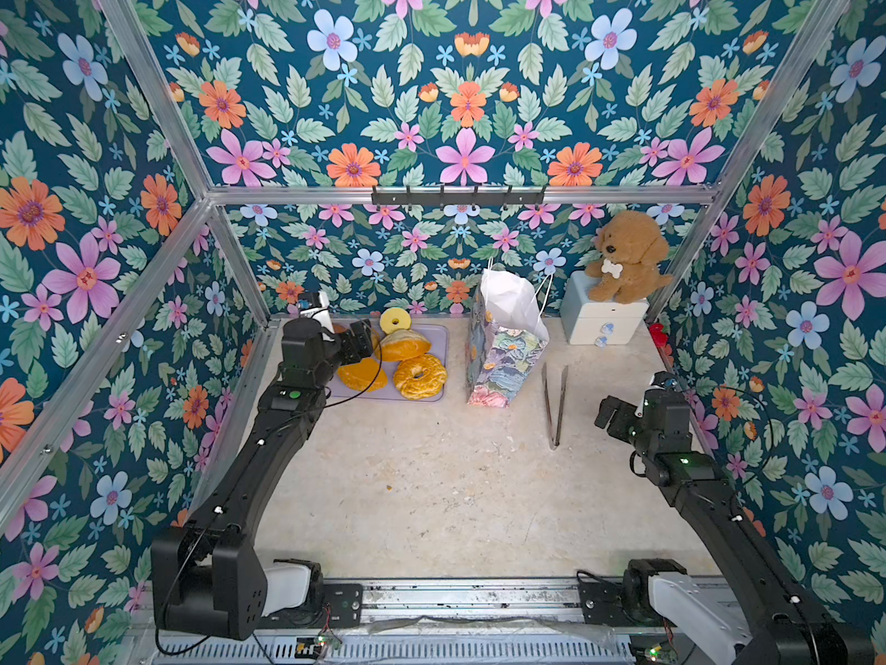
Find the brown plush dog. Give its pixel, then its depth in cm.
(632, 259), 93.1 cm
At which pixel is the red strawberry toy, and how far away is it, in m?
(657, 333), 1.199 m
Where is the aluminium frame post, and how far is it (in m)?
(688, 276), 1.091 m
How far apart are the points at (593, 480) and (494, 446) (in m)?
0.23
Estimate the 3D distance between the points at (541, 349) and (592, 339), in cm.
36.1
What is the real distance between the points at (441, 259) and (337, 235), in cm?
28.1
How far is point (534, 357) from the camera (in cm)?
87.5
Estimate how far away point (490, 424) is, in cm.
100.3
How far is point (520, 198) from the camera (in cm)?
93.5
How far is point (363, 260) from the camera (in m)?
1.12
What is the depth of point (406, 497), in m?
0.89
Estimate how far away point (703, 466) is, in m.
0.57
